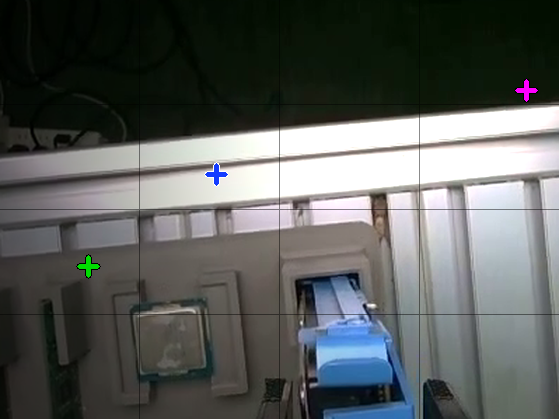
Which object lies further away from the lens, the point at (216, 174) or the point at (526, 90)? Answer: The point at (526, 90)
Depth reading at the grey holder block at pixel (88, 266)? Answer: ~28.3 centimeters
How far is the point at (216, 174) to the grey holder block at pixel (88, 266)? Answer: ~7.7 centimeters
